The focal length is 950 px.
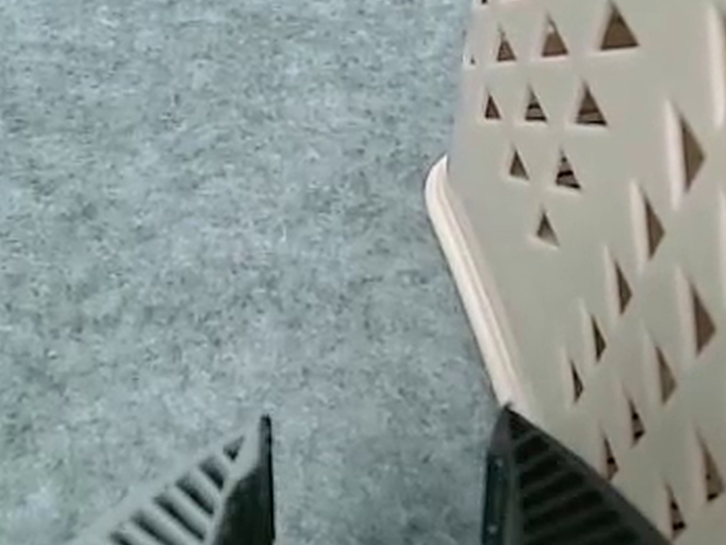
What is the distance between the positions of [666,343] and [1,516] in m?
0.118

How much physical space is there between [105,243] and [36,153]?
1.08 inches

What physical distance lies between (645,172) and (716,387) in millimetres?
28

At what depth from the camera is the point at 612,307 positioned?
0.460 ft

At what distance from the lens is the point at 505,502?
0.374 feet

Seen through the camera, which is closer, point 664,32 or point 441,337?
point 664,32

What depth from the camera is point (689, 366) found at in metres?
0.121

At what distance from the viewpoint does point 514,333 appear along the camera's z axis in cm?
18.4

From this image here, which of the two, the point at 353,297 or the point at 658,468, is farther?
the point at 353,297

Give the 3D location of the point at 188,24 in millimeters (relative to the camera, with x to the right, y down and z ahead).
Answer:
(-42, -60, 227)

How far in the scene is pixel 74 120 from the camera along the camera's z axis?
0.210 metres

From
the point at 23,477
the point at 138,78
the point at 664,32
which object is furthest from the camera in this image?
the point at 138,78

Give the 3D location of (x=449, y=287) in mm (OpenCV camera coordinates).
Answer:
(18, 3, 202)

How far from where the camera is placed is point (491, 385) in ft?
0.632

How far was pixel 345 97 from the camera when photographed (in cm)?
22.2

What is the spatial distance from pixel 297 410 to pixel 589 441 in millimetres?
56

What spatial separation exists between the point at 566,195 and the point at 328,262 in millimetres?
66

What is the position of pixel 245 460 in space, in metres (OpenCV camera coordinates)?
(-0.015, 0.024, 0.119)

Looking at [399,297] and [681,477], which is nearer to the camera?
[681,477]

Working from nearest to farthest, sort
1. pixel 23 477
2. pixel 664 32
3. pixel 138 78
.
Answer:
pixel 664 32 → pixel 23 477 → pixel 138 78

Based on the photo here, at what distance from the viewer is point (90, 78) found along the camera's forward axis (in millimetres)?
216

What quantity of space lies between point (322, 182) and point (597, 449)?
86mm

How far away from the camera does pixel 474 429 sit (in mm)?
187
